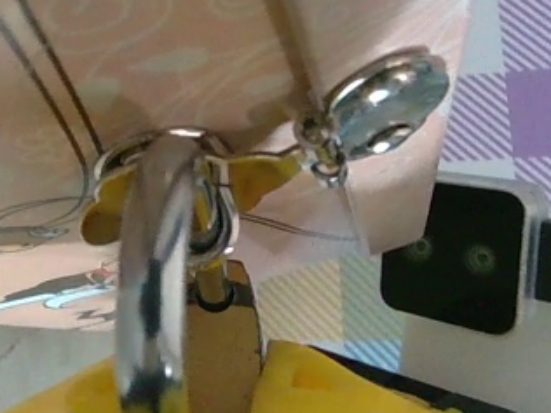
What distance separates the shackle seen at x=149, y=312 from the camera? 6.3 cm.
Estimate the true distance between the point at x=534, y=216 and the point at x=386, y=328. 53.3 cm.
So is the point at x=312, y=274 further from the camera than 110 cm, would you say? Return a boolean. False
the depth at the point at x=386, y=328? 71.3 cm.
